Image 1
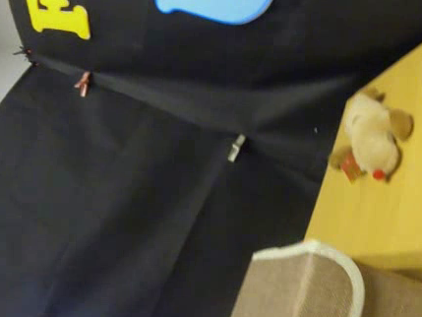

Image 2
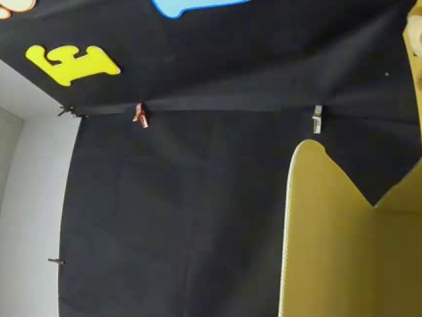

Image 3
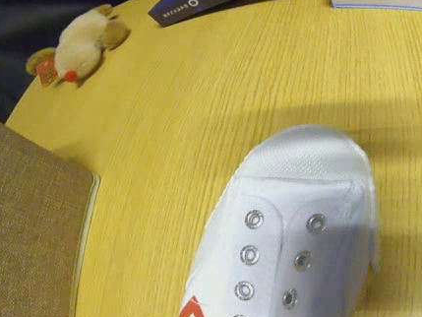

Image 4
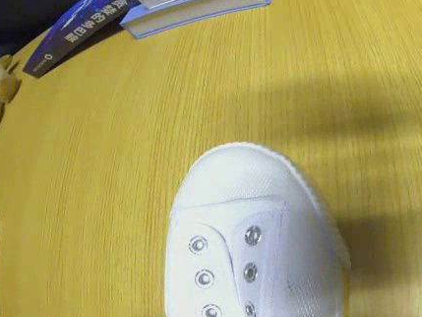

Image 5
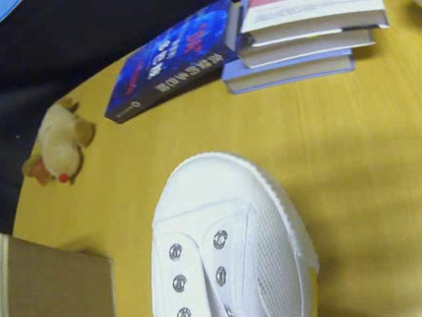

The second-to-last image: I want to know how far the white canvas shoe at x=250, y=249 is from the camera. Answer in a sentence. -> The photo places the white canvas shoe at x=250, y=249 at a depth of 0.127 metres.
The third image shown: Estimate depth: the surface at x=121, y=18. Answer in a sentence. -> The depth of the surface at x=121, y=18 is 0.601 metres.
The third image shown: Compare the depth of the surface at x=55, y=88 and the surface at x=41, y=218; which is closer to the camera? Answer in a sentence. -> Of the surface at x=55, y=88 and the surface at x=41, y=218, the one in front from the camera's view is the surface at x=41, y=218.
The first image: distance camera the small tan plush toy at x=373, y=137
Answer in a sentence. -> The camera sees the small tan plush toy at x=373, y=137 at a depth of 0.489 metres.
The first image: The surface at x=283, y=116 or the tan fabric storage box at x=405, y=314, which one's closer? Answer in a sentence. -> Between the tan fabric storage box at x=405, y=314 and the surface at x=283, y=116, the one more in the foreground is the tan fabric storage box at x=405, y=314.
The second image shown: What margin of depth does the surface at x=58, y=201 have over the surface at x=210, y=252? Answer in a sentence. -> Along the optical axis, the surface at x=58, y=201 lies beyond the surface at x=210, y=252 by 0.684 metres.
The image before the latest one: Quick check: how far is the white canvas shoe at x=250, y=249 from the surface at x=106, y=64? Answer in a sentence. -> Going straight from the white canvas shoe at x=250, y=249 to the surface at x=106, y=64 covers 0.341 metres.
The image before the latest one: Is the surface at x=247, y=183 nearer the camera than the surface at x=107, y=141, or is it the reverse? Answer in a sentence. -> Between the surface at x=247, y=183 and the surface at x=107, y=141, the one more in the foreground is the surface at x=247, y=183.
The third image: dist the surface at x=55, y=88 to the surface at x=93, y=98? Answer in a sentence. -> From the surface at x=55, y=88 to the surface at x=93, y=98 it is 0.176 metres.
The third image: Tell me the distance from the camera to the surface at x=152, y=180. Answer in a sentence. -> The depth of the surface at x=152, y=180 is 0.265 metres.
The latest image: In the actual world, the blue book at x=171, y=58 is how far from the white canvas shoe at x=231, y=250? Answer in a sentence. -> Measured point to point, the blue book at x=171, y=58 and the white canvas shoe at x=231, y=250 are 0.420 metres apart.
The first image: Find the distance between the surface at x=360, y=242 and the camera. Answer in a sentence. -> The surface at x=360, y=242 sits 0.468 metres from the camera.
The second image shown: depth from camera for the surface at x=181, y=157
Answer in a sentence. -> The camera depth at the surface at x=181, y=157 is 1.314 metres.
